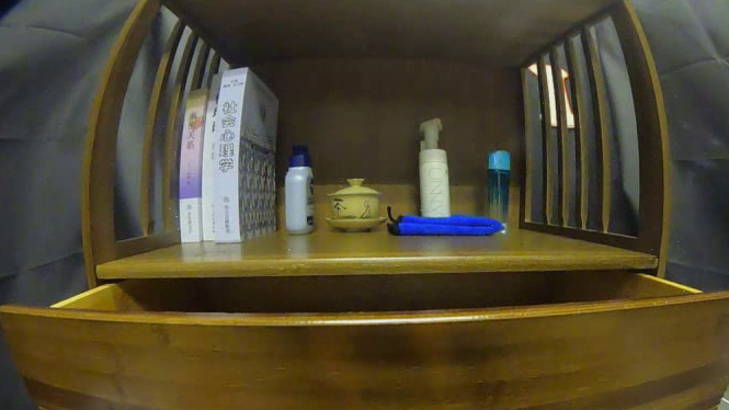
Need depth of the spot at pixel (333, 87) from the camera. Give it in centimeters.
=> about 62.1 centimeters
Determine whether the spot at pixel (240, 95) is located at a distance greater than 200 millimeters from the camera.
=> yep
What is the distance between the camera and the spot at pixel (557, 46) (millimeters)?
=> about 469 millimeters
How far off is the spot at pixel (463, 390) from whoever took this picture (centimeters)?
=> about 14.1 centimeters
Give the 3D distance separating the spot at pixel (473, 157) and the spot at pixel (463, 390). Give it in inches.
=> about 21.2 inches
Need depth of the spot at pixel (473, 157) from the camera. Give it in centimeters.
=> about 62.0 centimeters
